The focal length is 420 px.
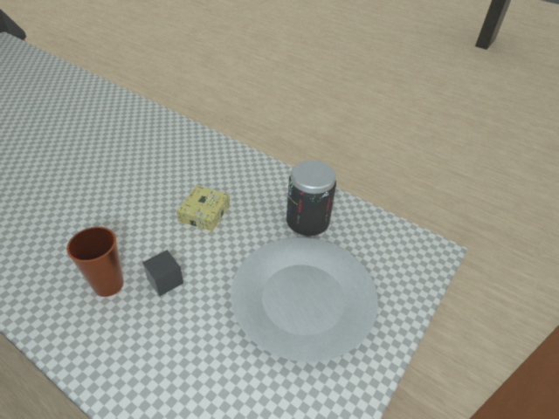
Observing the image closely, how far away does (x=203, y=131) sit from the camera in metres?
1.025

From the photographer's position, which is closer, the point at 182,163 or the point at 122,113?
the point at 182,163

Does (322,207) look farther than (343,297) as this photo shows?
Yes

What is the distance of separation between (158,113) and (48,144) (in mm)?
263

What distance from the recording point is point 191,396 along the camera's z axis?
577 millimetres

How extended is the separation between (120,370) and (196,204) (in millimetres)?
319

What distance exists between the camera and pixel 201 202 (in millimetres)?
807

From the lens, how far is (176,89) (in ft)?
8.207

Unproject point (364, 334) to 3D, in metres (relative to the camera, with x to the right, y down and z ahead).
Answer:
(0.127, 0.186, 0.631)

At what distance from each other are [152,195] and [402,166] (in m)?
1.483

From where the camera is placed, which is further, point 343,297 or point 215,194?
point 215,194

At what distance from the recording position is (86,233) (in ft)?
2.138

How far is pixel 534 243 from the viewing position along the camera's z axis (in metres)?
1.731

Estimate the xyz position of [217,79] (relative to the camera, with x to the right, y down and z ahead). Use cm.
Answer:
(-38.3, -79.5, 260.3)

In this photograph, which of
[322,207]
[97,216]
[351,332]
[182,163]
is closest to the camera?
[351,332]

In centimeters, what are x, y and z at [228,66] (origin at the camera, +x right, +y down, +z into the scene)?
(-32.9, -91.9, 273.2)

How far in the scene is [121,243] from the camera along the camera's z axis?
0.766m

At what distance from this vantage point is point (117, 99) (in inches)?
43.80

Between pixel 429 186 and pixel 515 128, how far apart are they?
792 millimetres

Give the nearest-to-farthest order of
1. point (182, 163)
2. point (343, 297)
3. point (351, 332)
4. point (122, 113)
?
point (351, 332) → point (343, 297) → point (182, 163) → point (122, 113)

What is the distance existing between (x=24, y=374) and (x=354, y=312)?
1113 millimetres

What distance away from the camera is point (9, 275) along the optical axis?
0.707 m

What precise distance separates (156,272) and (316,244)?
0.277 m
